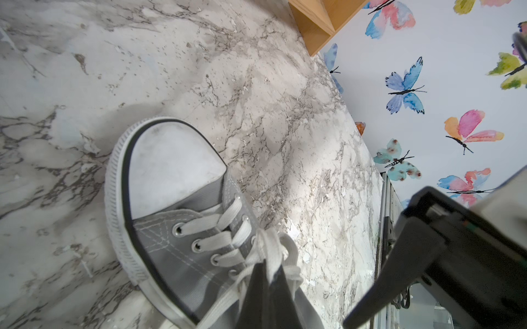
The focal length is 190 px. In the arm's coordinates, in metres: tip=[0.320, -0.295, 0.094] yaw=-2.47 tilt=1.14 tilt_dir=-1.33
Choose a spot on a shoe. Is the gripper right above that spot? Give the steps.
Shoe: pixel (184, 230)
Where the gripper would land: (219, 273)
Gap right in the image ≈ -0.031 m
Gap up in the image ≈ 0.022 m
Image right, in the arm's axes = (cos(yaw), sin(yaw)) = (cos(-2.47), sin(-2.47)) = (-0.783, -0.622)
Image up, in the arm's axes = (-sin(yaw), cos(yaw)) = (0.622, -0.783)
Move = gap right × image right + gap up × image up = -0.031 × (-0.783, -0.622) + 0.022 × (0.622, -0.783) = (0.038, 0.002) m
Target = tip + move = (0.320, -0.295) + (0.038, 0.002) = (0.358, -0.293) m
Distance to move = √(0.038² + 0.002²) = 0.038 m
Lined up (within 0.02 m)? 0.038 ≥ 0.02, so no
